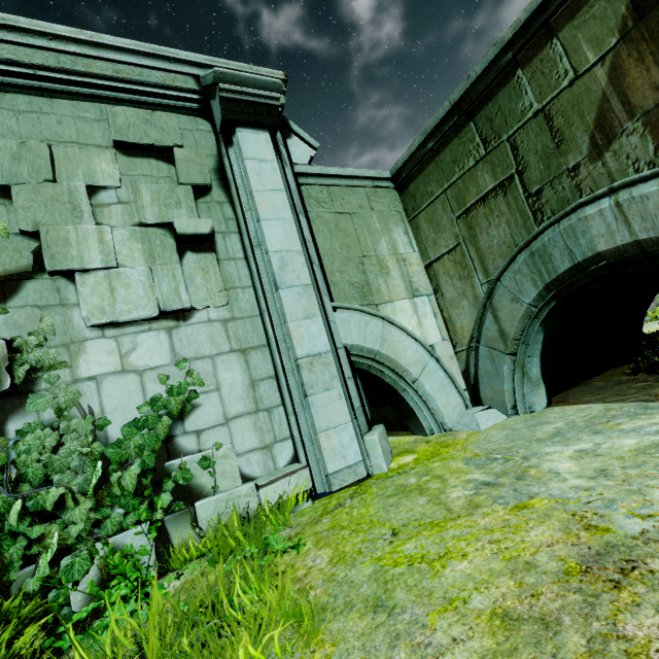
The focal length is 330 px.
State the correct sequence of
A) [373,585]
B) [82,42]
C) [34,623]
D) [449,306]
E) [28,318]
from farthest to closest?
[449,306]
[82,42]
[28,318]
[34,623]
[373,585]

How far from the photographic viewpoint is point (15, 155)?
359cm

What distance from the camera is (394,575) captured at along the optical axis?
2.01m

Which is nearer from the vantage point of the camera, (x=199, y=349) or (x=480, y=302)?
(x=199, y=349)

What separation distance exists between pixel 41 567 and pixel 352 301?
4480 mm

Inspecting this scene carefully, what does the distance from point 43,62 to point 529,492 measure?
6640mm

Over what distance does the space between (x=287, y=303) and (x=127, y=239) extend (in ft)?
6.53

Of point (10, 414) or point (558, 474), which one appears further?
point (10, 414)

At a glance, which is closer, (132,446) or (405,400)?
(132,446)

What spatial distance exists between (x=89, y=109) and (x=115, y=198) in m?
1.25

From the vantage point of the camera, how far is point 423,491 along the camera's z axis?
313cm

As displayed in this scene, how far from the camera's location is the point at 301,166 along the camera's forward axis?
18.0 feet

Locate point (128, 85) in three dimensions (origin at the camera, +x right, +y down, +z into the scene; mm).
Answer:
(-2601, -3147, 4258)

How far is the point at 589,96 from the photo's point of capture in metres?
3.65

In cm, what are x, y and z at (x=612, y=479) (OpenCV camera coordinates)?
(205, 109, 239)

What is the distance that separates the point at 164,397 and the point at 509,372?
4.67m

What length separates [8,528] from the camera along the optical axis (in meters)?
2.64

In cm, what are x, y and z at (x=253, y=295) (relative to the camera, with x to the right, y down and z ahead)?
(-100, -45, 434)

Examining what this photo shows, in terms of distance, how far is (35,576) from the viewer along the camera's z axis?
270cm

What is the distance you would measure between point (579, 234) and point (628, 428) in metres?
2.16

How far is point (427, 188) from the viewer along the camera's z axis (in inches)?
229

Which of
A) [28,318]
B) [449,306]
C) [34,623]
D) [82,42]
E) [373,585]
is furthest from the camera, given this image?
[449,306]

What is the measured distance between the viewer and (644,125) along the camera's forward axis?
3.31 metres
